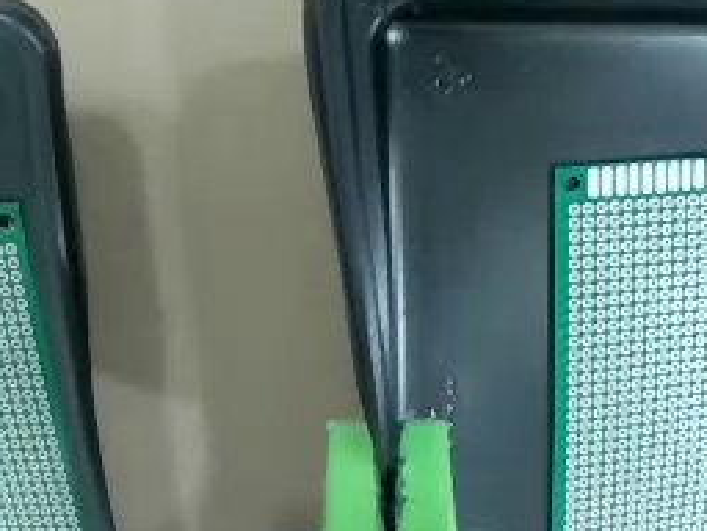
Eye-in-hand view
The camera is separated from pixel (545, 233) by 160 mm.
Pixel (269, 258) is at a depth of 175 mm.
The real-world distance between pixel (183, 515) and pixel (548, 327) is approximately 81 mm.
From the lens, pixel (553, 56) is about 151 mm away.
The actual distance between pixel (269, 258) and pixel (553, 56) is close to 60 mm.
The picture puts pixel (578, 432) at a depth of 172 mm.
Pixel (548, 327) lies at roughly 165 mm from the camera.
